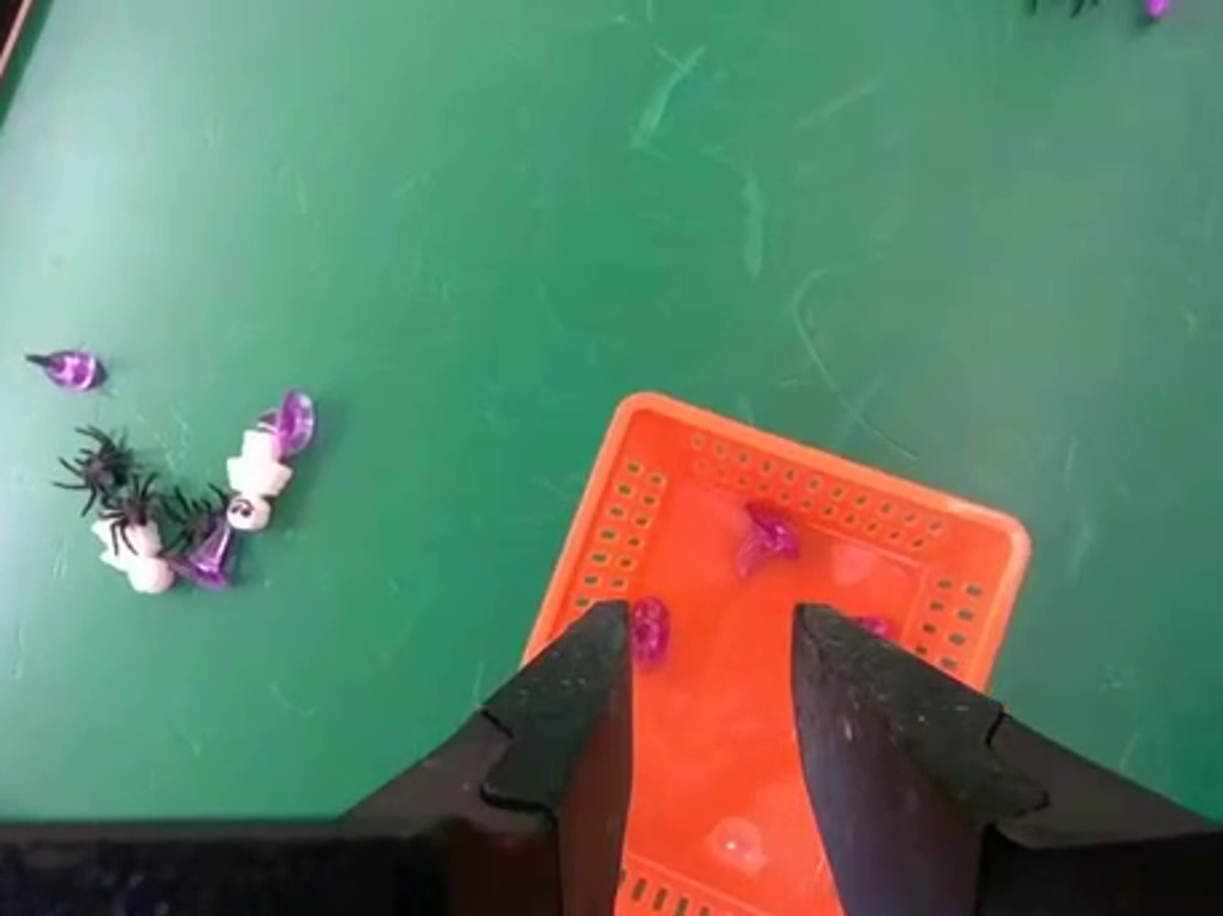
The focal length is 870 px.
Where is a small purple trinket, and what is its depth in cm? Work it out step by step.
Location: (655, 610)
Edges: (650, 599), (650, 666)
Span in pixels = 666 − 599 = 67 px
Actual span ≈ 2.2 cm
Depth = focal length × actual span ÷ span in pixels = 870 × 2.2 ÷ 67 = 28.6 cm
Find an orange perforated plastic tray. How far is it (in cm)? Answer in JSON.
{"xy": [914, 556], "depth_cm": 26.4}
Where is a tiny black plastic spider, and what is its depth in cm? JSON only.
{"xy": [102, 466], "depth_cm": 32.8}
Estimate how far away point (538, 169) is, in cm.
31.0
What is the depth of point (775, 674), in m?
0.278
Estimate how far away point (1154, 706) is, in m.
0.260
